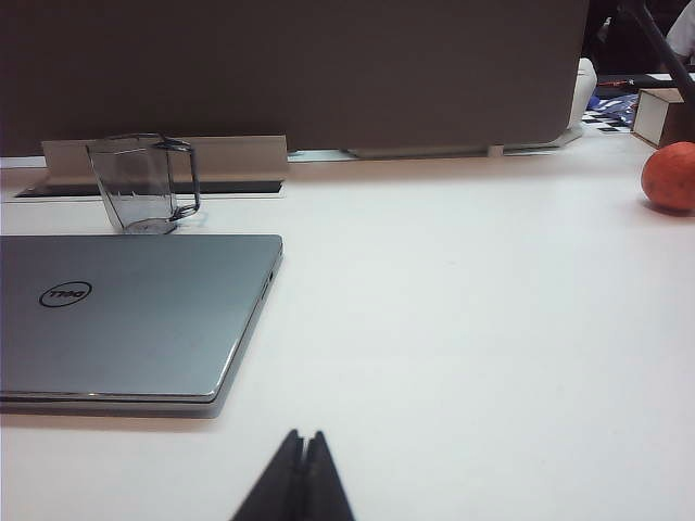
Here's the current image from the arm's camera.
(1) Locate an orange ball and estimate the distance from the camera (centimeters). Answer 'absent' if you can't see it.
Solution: <671, 176>, 54.1 cm
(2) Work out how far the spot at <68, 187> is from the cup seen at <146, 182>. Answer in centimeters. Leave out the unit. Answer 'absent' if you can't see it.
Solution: 27.9
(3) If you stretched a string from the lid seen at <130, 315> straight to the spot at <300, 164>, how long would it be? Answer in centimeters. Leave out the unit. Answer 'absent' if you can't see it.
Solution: 44.3
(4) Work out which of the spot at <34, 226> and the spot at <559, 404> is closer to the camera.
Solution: spot at <559, 404>
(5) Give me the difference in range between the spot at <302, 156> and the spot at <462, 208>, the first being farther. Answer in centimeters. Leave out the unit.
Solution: 20.6
